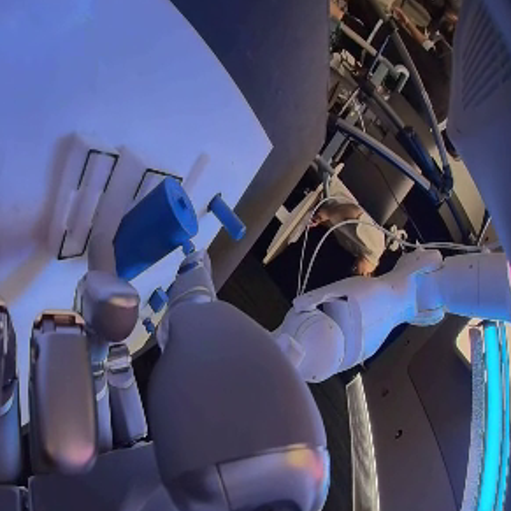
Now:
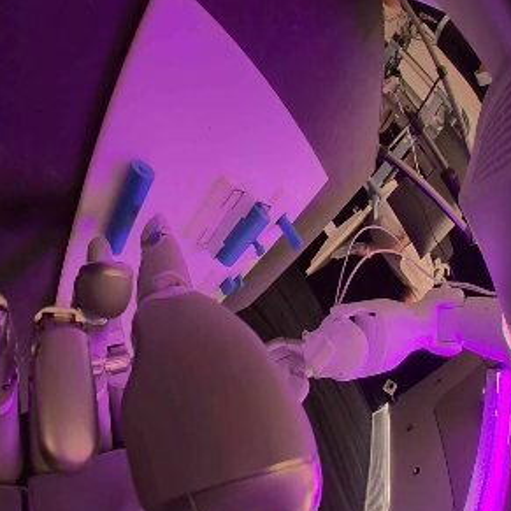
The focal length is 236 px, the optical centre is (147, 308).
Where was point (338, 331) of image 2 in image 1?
[305, 326]
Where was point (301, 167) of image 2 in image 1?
[229, 125]
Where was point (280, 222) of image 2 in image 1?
[212, 206]
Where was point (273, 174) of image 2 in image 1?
[181, 133]
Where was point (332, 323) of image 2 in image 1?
[297, 318]
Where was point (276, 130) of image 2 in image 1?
[163, 51]
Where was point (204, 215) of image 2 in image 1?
[58, 213]
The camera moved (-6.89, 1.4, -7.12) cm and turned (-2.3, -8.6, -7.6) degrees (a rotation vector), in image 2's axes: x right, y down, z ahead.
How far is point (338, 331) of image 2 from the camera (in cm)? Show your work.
Same point in image 1: (305, 326)
Lens distortion: too large to triangulate
Depth ~ 32.5 cm
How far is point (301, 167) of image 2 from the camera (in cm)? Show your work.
Same point in image 1: (229, 125)
Lens distortion: too large to triangulate
Depth ~ 21.8 cm
